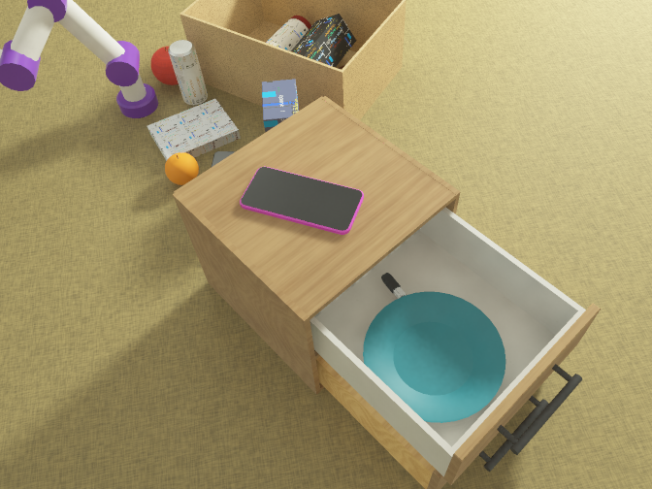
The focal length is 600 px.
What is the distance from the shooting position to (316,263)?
783 mm

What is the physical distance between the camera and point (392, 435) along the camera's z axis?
0.795 meters

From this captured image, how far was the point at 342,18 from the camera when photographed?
1289 mm

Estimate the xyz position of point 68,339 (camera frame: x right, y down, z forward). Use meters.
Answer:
(-0.421, 0.155, 1.010)

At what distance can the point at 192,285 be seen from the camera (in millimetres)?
1057

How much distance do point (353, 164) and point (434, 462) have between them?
421 millimetres

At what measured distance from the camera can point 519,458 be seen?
0.857m

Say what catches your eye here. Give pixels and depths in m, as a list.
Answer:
- box (194, 130): 1.244 m
- phone (303, 200): 0.835 m
- plug (392, 285): 0.873 m
- plate (437, 355): 0.815 m

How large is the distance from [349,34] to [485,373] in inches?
32.54

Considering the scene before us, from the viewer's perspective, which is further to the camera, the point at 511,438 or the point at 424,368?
the point at 424,368

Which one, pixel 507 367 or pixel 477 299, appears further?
pixel 477 299

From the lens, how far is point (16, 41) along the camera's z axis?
3.562 ft

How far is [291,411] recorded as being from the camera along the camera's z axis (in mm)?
917

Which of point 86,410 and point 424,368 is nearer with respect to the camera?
point 424,368

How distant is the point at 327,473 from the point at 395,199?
402 mm

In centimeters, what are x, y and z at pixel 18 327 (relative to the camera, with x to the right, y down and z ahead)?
(-50.9, 13.8, 102.8)

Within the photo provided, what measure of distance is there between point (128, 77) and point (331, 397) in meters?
0.758

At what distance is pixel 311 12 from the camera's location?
54.49 inches
